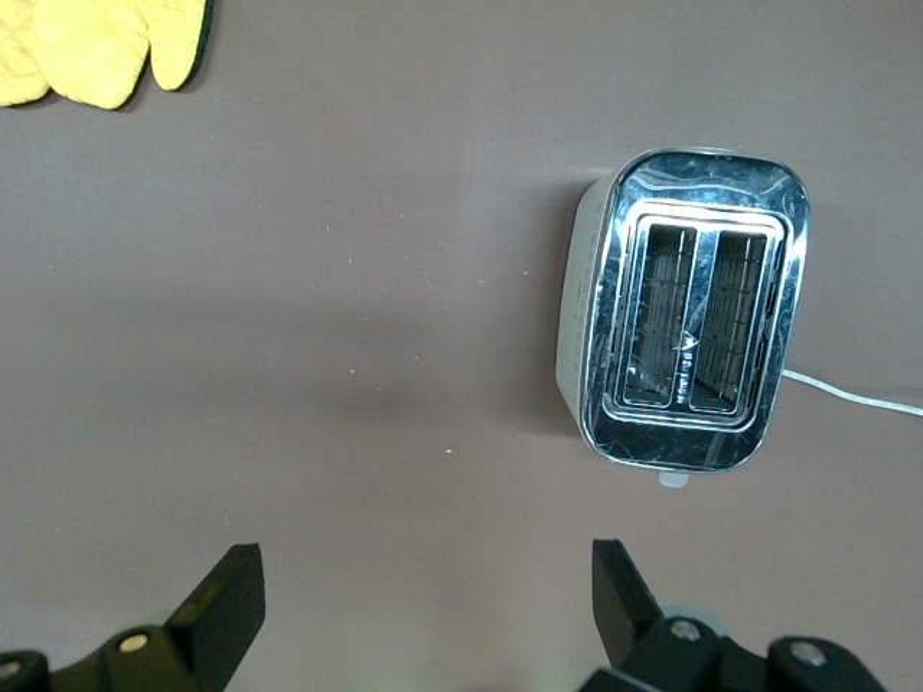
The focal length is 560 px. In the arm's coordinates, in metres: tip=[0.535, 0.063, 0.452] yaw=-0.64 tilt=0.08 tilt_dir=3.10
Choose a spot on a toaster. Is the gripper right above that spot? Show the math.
Toaster: pixel (691, 346)
Where the gripper would land: (478, 336)
Gap right in the image ~ 0.168 m
Gap up in the image ~ 0.017 m
Image right, in the arm's axes = (cos(yaw), sin(yaw)) = (cos(-0.64), sin(-0.64)) = (0.802, -0.597)
Image up, in the arm's axes = (-sin(yaw), cos(yaw)) = (0.597, 0.802)
Move = gap right * image right + gap up * image up = 0.168 * (0.802, -0.597) + 0.017 * (0.597, 0.802) = (0.145, -0.087) m
Target = tip + move = (0.535, 0.063) + (0.145, -0.087) = (0.680, -0.024) m
Distance to move = sqrt(0.145**2 + (-0.087)**2) = 0.169 m
Lined up (within 0.02 m)? 0.169 >= 0.02, so no
